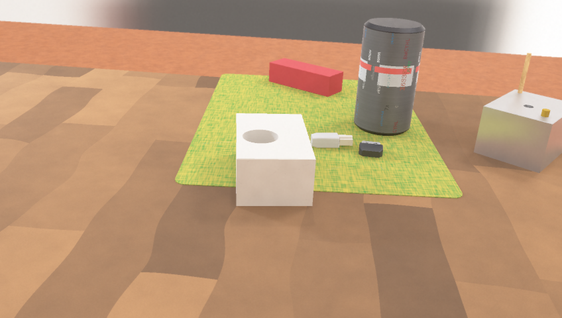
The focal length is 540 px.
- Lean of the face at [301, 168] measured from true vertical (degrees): 0
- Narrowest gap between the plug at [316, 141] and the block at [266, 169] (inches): 0.9
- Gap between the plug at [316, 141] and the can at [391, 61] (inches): 1.5
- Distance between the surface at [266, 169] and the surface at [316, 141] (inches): 5.5
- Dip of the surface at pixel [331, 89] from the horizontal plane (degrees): 90
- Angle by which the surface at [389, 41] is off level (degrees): 90
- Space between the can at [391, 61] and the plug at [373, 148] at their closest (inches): 1.4
